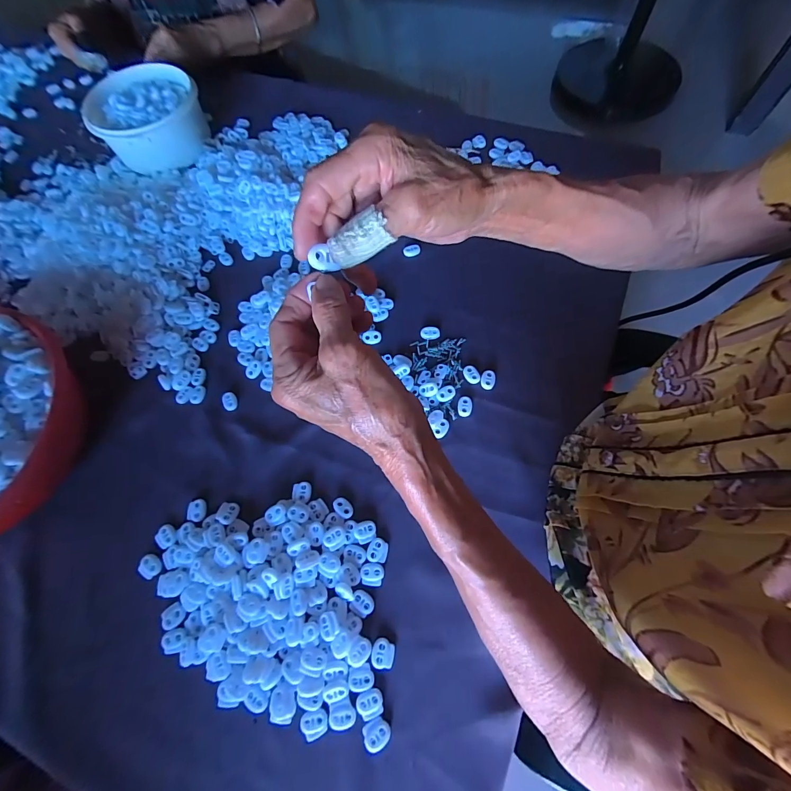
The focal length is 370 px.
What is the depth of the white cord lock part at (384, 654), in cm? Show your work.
Edge pixels: (382, 637), (382, 670)
True span ≈ 2.8 cm
Span in pixels = 670 − 637 = 33 px
Depth = focal length × true span ÷ span in pixels = 370 × 2.8 ÷ 33 = 31.4 cm
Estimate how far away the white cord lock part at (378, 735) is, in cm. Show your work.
Edge pixels: (376, 717), (376, 753)
True span ≈ 2.9 cm
Span in pixels = 753 − 717 = 36 px
Depth = focal length × true span ÷ span in pixels = 370 × 2.9 ÷ 36 = 29.8 cm
